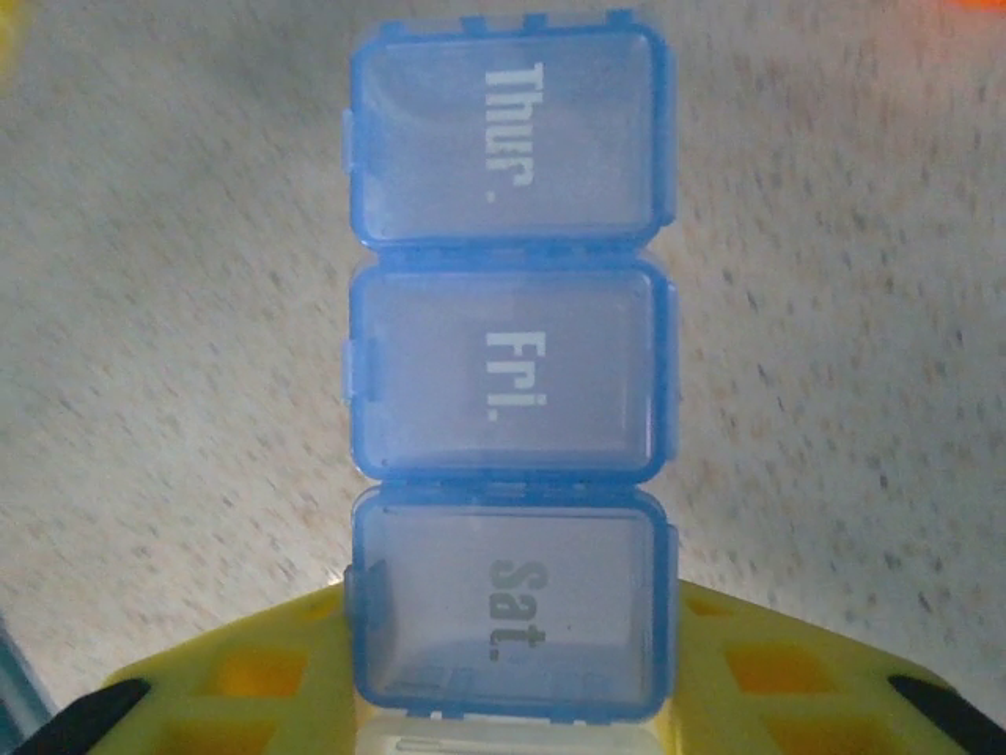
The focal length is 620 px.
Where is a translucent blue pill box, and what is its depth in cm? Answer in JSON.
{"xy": [519, 604], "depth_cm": 7.3}
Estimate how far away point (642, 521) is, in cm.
7.1
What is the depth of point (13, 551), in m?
0.272
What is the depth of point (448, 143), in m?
0.074
